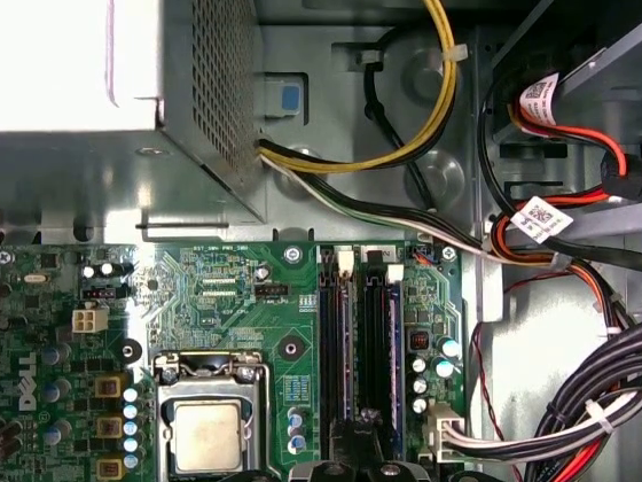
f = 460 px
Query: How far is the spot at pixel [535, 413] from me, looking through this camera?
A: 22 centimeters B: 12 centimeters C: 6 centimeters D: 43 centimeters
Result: A: 22 centimeters
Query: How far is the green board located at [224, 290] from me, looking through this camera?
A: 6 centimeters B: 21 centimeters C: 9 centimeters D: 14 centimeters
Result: B: 21 centimeters
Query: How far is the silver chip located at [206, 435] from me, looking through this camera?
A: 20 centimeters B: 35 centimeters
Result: A: 20 centimeters
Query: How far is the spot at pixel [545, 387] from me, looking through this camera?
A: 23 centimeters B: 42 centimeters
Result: A: 23 centimeters
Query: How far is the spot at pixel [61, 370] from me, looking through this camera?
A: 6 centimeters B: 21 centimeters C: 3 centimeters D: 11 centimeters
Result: B: 21 centimeters
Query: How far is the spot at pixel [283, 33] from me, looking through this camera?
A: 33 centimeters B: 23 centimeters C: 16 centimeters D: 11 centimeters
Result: B: 23 centimeters
